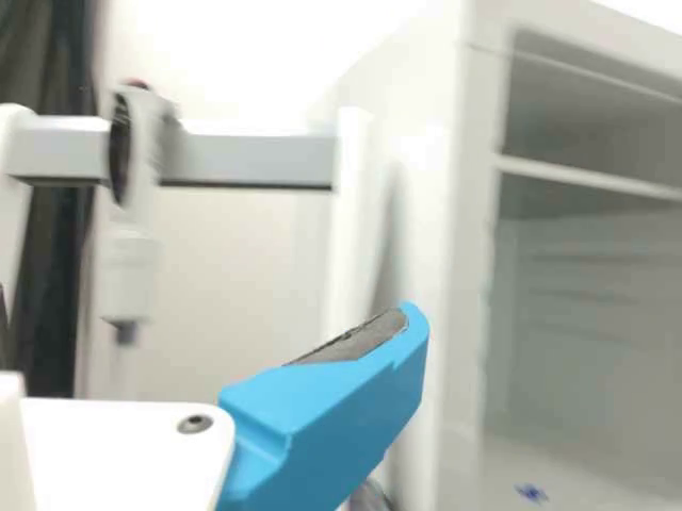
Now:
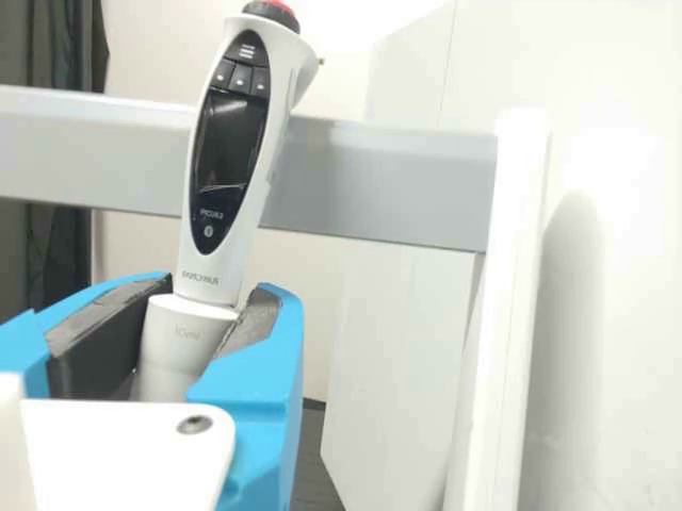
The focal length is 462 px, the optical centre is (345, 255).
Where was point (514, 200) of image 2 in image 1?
[346, 153]
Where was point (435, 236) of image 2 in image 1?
[305, 177]
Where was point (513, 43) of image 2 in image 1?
[365, 86]
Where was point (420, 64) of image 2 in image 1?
[326, 113]
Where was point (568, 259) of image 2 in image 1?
[395, 197]
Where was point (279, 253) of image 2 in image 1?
[252, 306]
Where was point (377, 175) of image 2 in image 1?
[271, 146]
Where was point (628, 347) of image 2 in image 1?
[418, 232]
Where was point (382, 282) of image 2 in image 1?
[313, 269]
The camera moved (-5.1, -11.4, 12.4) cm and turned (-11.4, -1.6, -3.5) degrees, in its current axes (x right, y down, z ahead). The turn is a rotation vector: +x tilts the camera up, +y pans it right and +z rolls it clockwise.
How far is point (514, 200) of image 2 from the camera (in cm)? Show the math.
In image 1: (346, 153)
Lens distortion: small
With the camera's turn undone = (346, 153) rotated by (11.4, 1.6, 3.5) degrees = (369, 51)
Shift in y = 51 - 200 = -149 px
Pixels from centre = 51 - 255 = -204 px
Depth = (focal length * move down - pixels from centre * move ahead) / shift = (462 * (-11.4) - (-204) * 12.4) / (-149) = (-5266.8 - (-2529.6)) / (-149) = -2737.2 / (-149) = 18.4 cm
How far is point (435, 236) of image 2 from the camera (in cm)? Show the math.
In image 1: (305, 177)
Lens distortion: small
With the camera's turn undone = (305, 177) rotated by (11.4, 1.6, 3.5) degrees = (324, 76)
Shift in y = 76 - 236 = -160 px
Pixels from centre = 76 - 255 = -179 px
Depth = (focal length * move down - pixels from centre * move ahead) / shift = (462 * (-11.4) - (-179) * 12.4) / (-160) = (-5266.8 - (-2219.6)) / (-160) = -3047.2 / (-160) = 19.0 cm
